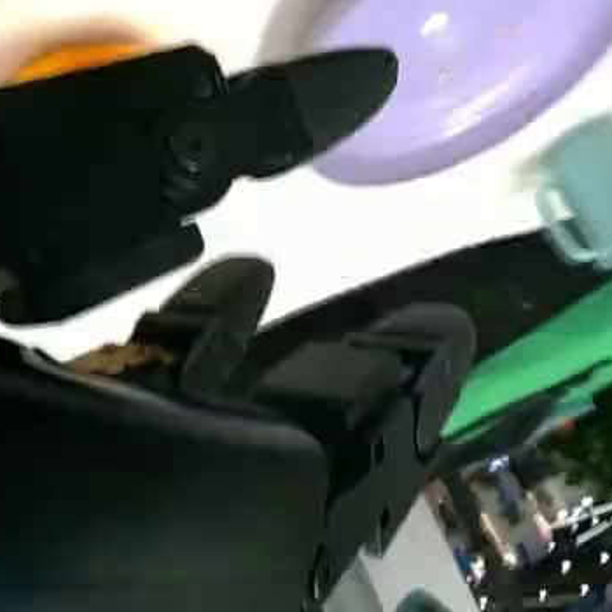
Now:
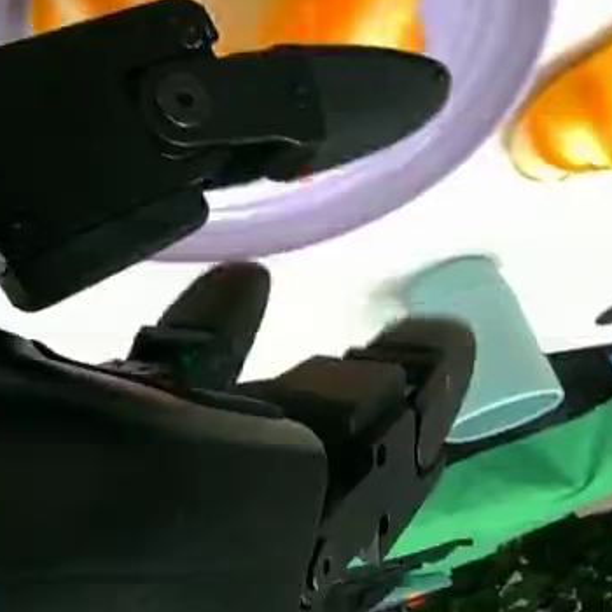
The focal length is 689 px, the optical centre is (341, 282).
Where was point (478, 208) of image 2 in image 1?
[604, 81]
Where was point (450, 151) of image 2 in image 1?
[593, 52]
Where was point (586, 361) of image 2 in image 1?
out of view
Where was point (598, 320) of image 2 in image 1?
out of view
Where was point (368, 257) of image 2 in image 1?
[522, 139]
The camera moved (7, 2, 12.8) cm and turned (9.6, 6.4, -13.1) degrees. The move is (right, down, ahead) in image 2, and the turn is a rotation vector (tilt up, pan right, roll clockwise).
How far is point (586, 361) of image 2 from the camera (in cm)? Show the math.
Same point in image 1: out of view, so can't triangulate
Estimated depth ≈ 99.8 cm
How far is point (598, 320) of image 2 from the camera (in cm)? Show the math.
Same point in image 1: out of view, so can't triangulate
Estimated depth ≈ 61.3 cm
